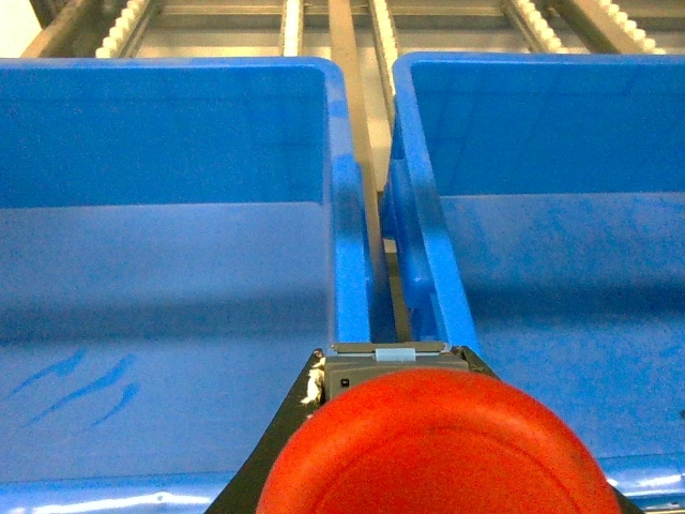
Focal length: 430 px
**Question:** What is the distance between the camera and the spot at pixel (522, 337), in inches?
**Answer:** 15.4 inches

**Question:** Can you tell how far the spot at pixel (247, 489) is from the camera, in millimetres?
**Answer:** 71 millimetres

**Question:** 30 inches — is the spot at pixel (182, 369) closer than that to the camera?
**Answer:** yes

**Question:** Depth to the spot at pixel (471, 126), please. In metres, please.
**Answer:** 0.400 metres

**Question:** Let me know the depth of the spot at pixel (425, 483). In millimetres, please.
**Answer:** 61 millimetres

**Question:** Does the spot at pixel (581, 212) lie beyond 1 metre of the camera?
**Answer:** no

